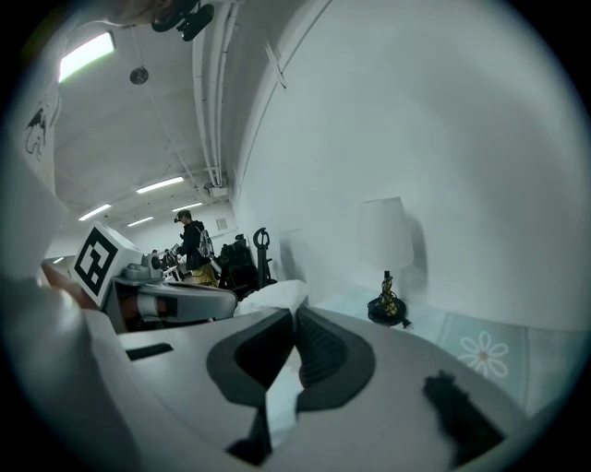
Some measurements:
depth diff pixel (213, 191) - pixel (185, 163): 1.0 m.
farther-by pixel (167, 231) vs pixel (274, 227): 2.7 m.
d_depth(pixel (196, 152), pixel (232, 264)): 1.2 m.
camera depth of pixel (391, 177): 0.4 m.
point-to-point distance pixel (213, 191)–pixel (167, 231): 2.6 m.
